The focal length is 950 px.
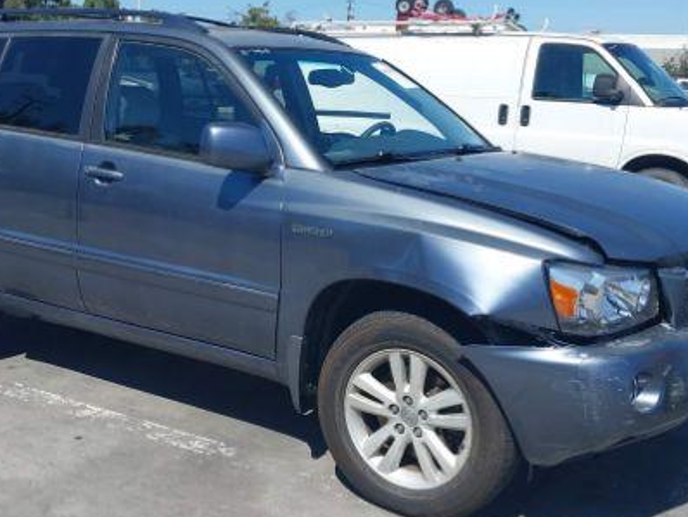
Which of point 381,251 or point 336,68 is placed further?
point 336,68

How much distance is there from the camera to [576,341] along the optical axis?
332 centimetres

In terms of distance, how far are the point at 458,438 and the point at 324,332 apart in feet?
2.29

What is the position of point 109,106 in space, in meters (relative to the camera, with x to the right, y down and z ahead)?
(-1.12, -0.73, 4.51)

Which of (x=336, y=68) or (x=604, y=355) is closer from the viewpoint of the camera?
(x=604, y=355)

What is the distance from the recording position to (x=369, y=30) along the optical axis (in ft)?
37.4

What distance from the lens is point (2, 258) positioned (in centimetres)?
488

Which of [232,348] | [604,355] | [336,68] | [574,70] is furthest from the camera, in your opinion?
[574,70]

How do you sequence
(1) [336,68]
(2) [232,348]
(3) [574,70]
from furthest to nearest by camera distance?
1. (3) [574,70]
2. (1) [336,68]
3. (2) [232,348]

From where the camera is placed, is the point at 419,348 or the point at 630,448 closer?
the point at 419,348

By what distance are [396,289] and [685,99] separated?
678cm

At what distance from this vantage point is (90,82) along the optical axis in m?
4.59

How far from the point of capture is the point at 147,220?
4.24 meters

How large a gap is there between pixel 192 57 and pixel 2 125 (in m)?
1.23

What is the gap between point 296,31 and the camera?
5.39 m

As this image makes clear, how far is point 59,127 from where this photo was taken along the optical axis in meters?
4.65

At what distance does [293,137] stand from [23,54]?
1833 mm

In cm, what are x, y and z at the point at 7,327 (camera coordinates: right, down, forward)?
(-215, 44, 610)

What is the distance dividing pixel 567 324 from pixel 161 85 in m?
2.23

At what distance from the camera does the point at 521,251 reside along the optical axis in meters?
3.34

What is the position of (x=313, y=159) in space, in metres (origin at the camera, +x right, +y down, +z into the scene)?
(-0.12, -0.41, 3.91)

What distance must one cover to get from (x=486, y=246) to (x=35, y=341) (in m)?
3.45

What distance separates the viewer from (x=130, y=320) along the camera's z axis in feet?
14.6
